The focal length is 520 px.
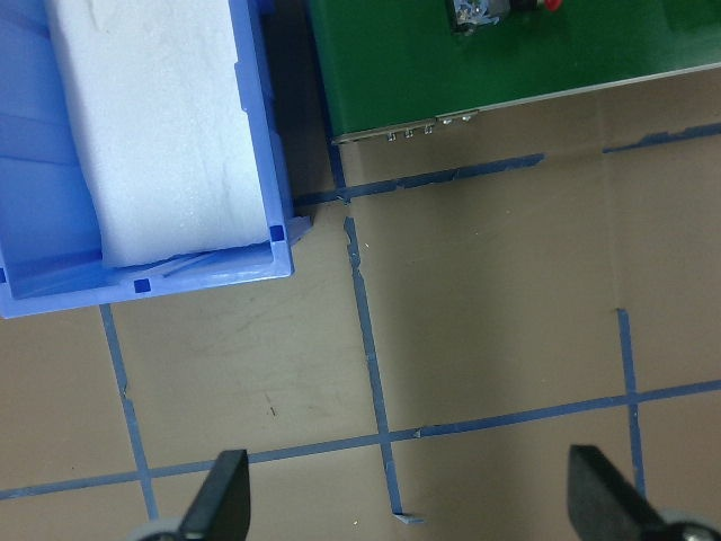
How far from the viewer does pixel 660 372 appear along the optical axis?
1.633ft

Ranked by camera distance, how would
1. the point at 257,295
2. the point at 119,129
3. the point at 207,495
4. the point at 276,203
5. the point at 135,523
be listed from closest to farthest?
the point at 207,495 < the point at 276,203 < the point at 119,129 < the point at 257,295 < the point at 135,523

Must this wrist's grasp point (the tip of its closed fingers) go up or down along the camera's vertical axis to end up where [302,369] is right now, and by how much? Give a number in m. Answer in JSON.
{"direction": "down", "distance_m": 0.035}

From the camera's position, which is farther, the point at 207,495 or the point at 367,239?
the point at 367,239

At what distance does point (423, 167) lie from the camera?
0.472 metres

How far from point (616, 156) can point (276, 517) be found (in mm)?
473

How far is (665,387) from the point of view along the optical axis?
500mm

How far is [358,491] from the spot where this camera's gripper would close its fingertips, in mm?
391

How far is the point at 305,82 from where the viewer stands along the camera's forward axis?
0.462 meters

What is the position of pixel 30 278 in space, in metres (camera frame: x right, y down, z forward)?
(-0.236, 0.005, 0.370)

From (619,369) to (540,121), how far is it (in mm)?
245

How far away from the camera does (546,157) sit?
0.470 metres

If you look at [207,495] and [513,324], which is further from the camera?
[513,324]

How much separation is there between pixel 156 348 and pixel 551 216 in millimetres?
390

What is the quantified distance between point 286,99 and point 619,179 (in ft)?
1.009

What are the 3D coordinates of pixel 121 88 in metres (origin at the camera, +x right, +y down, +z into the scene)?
(-0.202, -0.153, 0.434)

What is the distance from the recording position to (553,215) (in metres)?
0.477

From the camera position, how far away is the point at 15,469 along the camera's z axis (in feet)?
1.696

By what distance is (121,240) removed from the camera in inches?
17.77

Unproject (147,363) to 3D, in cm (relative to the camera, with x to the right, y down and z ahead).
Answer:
(-20.7, 8.7, 50.0)

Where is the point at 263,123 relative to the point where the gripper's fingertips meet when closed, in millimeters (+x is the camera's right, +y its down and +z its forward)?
(-77, -153, 173)

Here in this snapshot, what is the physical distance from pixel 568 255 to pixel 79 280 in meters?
0.419

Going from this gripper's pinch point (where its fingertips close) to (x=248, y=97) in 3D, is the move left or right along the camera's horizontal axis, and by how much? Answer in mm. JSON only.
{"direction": "left", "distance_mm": 85}

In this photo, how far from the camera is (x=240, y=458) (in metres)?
0.140

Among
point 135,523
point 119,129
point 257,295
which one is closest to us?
point 119,129

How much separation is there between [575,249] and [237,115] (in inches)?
12.73

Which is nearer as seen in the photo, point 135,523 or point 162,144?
point 162,144
